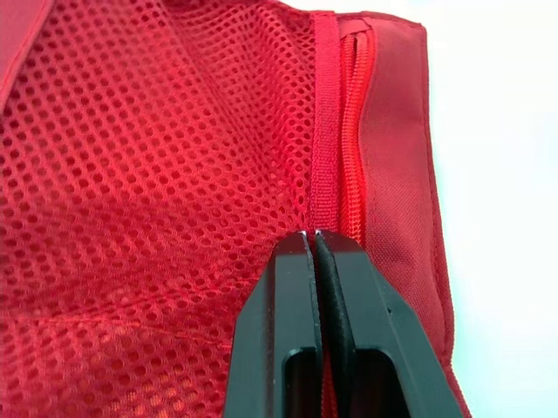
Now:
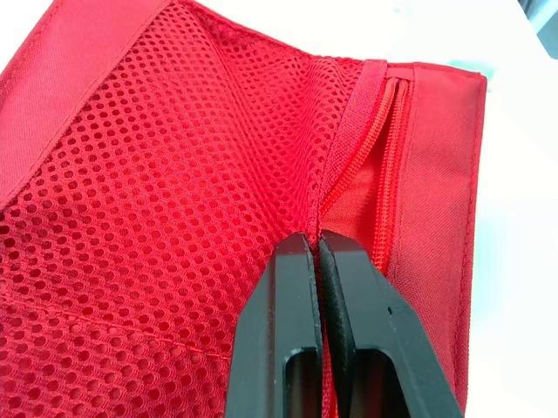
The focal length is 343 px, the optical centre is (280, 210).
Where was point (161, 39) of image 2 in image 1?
out of view
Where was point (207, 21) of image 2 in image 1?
out of view
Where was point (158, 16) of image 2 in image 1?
out of view
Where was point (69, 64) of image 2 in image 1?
out of view
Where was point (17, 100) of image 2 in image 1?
out of view
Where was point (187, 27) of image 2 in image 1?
out of view
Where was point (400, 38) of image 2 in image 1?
out of view
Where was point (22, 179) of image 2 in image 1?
out of view
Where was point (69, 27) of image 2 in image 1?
out of view
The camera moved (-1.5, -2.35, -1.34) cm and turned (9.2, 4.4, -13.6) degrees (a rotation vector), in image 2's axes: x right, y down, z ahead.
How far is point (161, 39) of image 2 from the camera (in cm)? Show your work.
In image 1: out of view, so can't triangulate
Depth ≈ 13.7 cm
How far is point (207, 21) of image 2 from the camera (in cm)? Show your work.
In image 1: out of view, so can't triangulate
Depth ≈ 15.2 cm
